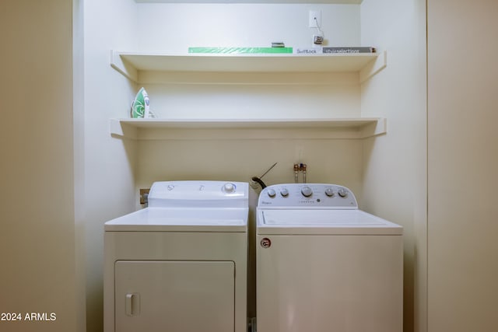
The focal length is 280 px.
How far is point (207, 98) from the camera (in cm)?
201.7
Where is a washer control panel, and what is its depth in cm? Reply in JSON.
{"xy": [307, 196], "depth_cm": 175.5}
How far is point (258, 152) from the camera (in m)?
2.003
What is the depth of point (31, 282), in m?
1.201
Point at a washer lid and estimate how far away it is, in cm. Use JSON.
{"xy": [324, 221], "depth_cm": 140.1}
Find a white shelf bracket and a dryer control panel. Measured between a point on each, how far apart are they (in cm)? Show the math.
White shelf bracket: at (373, 67), depth ≈ 175.3 cm
Dryer control panel: at (198, 194), depth ≈ 177.6 cm
Offset in the image plane ≈ 135.2 cm
Depth offset = 177.6 - 175.3 = 2.3 cm
Distance = sqrt(offset in the image plane^2 + depth offset^2) = sqrt(135.2^2 + 2.3^2) = 135.2 cm
